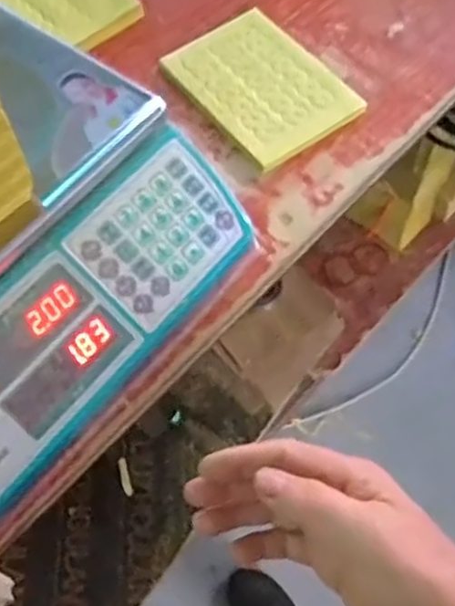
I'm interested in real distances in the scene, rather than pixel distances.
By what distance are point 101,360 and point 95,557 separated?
588 millimetres

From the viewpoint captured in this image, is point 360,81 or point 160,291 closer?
point 160,291

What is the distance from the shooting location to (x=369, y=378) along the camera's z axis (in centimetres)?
162.2

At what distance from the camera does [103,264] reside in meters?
0.467

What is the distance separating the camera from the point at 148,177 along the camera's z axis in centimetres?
48.9

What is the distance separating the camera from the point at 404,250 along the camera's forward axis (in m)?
1.164

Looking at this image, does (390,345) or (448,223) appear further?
(390,345)

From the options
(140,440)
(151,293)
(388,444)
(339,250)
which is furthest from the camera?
(388,444)

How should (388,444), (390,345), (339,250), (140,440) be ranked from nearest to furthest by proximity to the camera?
(140,440) → (339,250) → (388,444) → (390,345)

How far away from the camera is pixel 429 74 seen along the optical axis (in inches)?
24.96

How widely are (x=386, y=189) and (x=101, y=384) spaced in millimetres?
767

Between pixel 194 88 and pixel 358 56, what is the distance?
0.524 ft

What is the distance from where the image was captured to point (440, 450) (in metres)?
1.332

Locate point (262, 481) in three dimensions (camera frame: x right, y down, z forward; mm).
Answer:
(17, 88, 340)

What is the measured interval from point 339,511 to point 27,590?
745 mm

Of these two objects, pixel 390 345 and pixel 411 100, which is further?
pixel 390 345

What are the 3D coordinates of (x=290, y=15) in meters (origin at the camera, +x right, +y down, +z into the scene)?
(0.061, -0.280, 0.671)

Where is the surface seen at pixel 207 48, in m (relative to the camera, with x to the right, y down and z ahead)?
(-0.019, -0.236, 0.637)

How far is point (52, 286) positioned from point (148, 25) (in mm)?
339

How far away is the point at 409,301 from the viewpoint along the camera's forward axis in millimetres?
1582

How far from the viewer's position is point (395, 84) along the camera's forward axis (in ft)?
2.070

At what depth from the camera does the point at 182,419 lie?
3.315ft

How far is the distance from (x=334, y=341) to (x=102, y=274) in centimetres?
66.7
